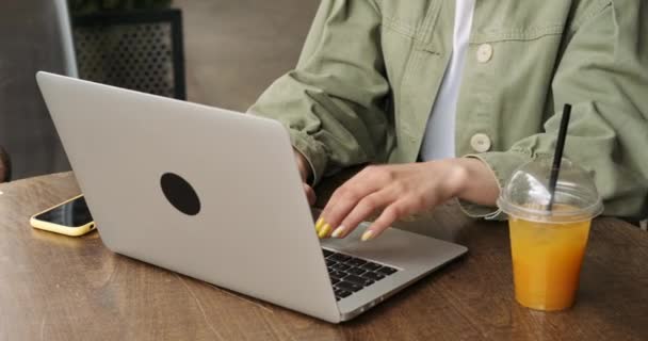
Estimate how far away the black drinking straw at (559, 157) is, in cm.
148.4
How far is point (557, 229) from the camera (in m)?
1.503
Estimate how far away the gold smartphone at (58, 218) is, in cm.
175.8
